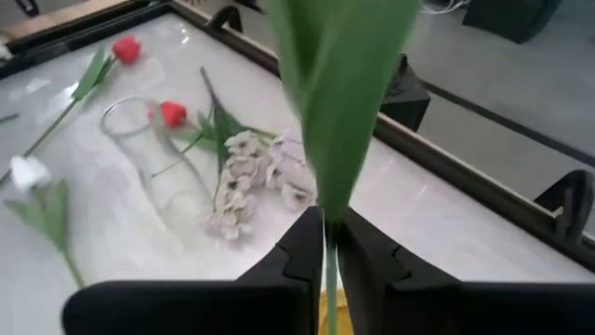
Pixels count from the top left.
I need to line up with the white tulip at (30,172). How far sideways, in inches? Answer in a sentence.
To be in line with the white tulip at (30,172), the fingertips should slide 13.6in left.
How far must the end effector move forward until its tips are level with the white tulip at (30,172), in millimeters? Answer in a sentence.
Measured along the approach axis, the fingertips are short of the white tulip at (30,172) by 246mm.
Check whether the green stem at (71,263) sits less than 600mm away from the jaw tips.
yes
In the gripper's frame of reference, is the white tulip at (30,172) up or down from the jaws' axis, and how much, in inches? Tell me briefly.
The gripper should go 3.0in down.
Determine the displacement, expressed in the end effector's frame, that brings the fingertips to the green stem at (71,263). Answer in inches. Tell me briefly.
You'd move 9.7in left, 5.6in down and 6.1in forward.
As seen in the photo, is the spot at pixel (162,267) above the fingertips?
No.
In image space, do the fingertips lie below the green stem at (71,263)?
No.
